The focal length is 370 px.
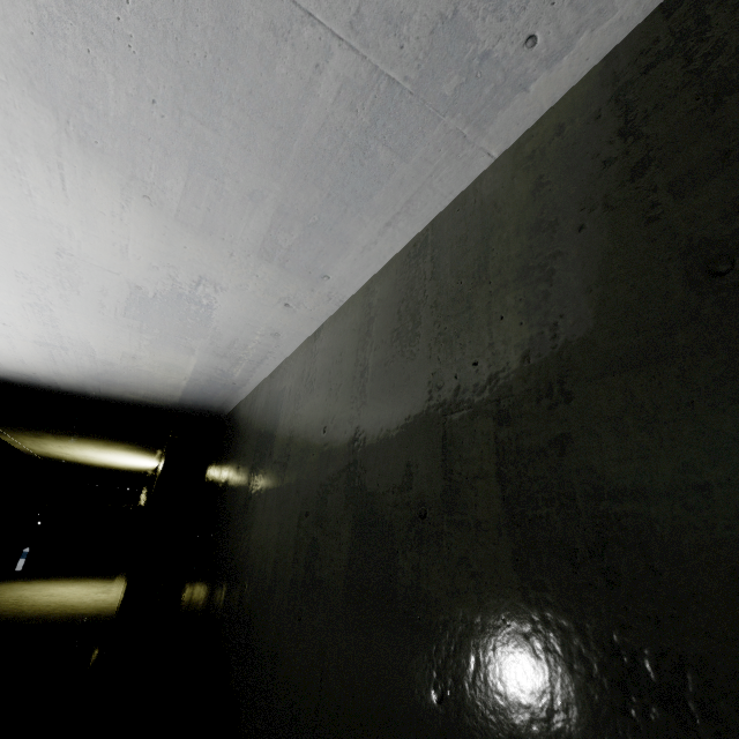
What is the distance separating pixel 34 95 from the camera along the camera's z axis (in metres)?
1.49

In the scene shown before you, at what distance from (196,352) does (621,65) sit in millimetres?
3609

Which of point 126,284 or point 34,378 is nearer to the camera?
point 126,284

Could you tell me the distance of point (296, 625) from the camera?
189 centimetres

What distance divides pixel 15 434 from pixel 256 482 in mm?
9182

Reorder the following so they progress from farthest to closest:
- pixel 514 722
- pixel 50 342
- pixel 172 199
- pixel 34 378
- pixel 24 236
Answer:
pixel 34 378
pixel 50 342
pixel 24 236
pixel 172 199
pixel 514 722

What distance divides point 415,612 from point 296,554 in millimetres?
1099

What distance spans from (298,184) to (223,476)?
12.3 feet

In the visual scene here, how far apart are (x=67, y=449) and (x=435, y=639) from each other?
12551 millimetres

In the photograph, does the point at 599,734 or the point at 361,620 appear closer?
the point at 599,734

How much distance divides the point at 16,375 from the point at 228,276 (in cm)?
428

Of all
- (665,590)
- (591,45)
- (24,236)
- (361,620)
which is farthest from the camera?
(24,236)

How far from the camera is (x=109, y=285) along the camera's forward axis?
8.84 ft

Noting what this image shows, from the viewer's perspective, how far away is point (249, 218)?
200 centimetres

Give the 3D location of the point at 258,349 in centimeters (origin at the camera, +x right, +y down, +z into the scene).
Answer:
(-104, -19, 346)

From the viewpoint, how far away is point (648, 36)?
108cm

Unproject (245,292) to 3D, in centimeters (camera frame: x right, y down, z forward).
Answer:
(-89, -55, 264)

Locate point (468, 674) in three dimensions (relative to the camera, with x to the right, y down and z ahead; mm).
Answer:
(268, 828, 1002)

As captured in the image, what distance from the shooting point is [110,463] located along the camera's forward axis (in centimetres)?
1230

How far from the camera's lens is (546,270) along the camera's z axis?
1161 mm

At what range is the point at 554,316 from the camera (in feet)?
3.57

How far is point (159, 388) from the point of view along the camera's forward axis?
15.6ft

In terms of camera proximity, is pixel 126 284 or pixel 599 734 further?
pixel 126 284
